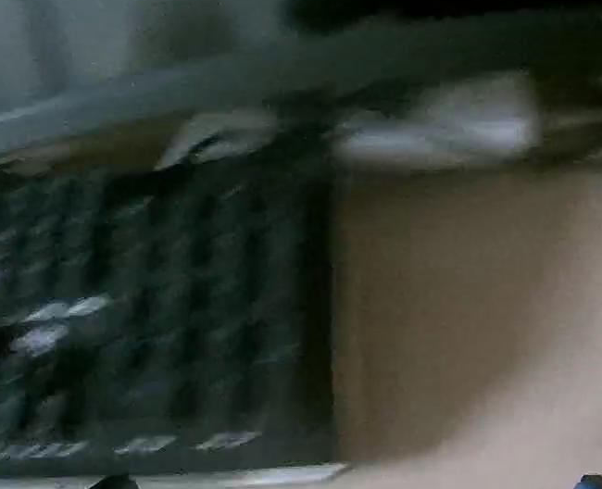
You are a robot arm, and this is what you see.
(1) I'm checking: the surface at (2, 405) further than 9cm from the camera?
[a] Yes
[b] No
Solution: a
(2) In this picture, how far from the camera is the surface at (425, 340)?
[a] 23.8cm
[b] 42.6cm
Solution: a
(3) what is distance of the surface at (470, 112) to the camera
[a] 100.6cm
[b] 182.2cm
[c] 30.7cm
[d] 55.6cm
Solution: c
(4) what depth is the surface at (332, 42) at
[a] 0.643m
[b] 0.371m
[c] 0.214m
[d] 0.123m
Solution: c
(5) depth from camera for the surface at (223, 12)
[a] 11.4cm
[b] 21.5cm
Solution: b
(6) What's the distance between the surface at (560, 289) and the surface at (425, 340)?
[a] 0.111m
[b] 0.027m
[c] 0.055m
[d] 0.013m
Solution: c
